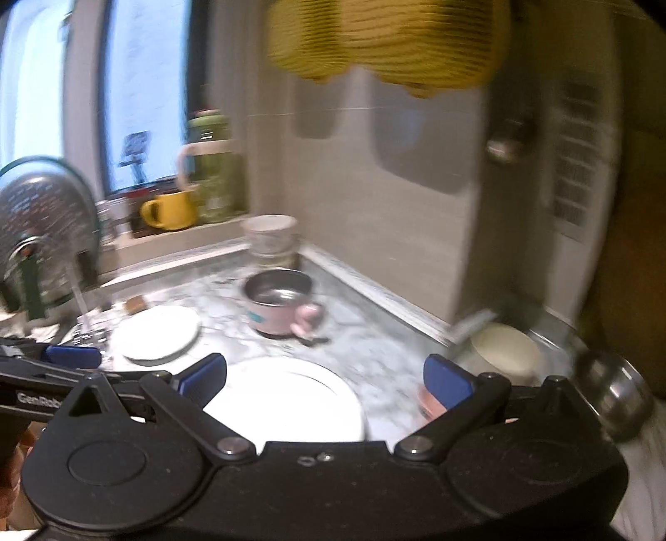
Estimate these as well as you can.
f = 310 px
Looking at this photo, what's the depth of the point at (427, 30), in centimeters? I'd estimate 22 centimeters.
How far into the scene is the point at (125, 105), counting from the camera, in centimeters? Around 51 centimeters.
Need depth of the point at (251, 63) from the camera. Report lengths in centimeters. Looks like 55 centimeters.
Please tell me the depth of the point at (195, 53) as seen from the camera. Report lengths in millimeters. Somewhere near 538 millimeters.
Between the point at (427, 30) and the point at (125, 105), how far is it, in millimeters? It comes to 646 millimeters.
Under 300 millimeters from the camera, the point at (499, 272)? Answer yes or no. No
